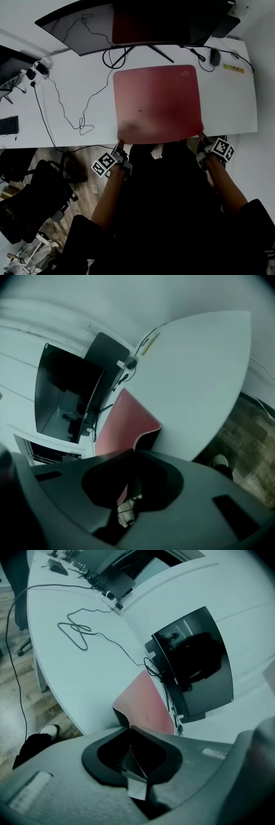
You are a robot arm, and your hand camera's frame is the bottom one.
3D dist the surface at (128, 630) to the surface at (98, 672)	18 inches
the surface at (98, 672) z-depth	7 inches
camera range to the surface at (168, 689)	25 inches
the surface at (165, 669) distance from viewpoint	23 inches
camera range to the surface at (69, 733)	22 inches
